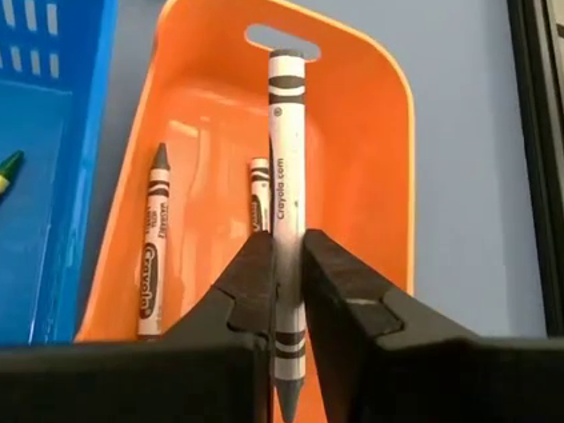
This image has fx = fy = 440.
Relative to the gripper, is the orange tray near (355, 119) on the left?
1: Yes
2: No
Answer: 2
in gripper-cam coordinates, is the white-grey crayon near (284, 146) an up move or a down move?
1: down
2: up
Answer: 2
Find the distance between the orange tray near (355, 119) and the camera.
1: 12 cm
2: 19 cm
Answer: 2
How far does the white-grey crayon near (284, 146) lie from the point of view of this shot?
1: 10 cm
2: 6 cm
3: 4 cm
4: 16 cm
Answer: 1
